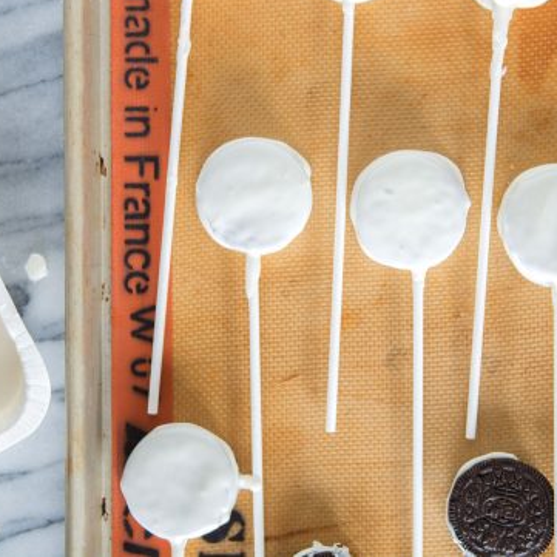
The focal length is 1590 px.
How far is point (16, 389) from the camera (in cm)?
69.6
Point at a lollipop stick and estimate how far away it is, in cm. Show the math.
Location: (488, 210)
Endpoints: (469, 438), (500, 6)
Apparent size = sqrt((500 - 469)^2 + (438 - 6)^2) = 433 px
Real size ≈ 18.3 cm
Depth = focal length * real size / apparent size = 1590 * 18.3 / 433 = 67.2 cm
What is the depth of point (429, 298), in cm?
68.9
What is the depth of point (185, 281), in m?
0.692
